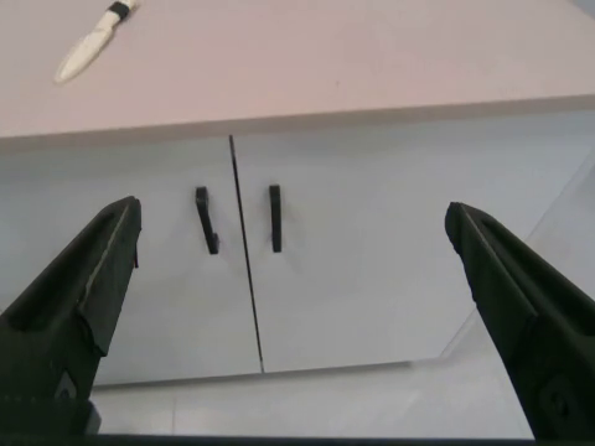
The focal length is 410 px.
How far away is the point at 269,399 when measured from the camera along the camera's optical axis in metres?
0.925

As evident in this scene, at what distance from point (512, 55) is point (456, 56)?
0.061m

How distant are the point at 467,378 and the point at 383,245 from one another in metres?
0.582

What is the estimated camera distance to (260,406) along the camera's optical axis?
91.6 centimetres

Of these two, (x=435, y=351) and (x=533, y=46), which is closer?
(x=533, y=46)

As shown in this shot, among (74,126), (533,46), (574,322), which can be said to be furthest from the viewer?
(533,46)

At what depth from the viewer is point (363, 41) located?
484mm

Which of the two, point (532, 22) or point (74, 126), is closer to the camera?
point (74, 126)

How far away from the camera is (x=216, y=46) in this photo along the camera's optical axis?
1.557 ft

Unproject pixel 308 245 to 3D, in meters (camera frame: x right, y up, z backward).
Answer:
(0.013, -0.031, -0.546)

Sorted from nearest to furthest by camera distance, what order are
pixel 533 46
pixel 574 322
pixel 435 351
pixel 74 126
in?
pixel 574 322, pixel 74 126, pixel 533 46, pixel 435 351

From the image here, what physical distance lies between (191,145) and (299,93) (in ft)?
0.398

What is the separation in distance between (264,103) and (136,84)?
0.143 m

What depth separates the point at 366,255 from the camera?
57.7 cm

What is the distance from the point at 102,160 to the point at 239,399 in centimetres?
70.9

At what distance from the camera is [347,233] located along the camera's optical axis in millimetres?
537

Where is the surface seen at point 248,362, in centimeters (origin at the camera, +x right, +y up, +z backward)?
(-10.1, -28.6, -82.5)

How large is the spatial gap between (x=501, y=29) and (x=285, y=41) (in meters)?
0.259

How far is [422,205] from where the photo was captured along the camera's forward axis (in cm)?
51.2

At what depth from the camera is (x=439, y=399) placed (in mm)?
935

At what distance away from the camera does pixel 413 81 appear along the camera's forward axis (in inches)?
16.90

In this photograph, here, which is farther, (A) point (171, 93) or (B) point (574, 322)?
(A) point (171, 93)

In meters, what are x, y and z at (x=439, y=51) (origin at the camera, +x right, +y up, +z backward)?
(0.159, 0.194, -0.468)
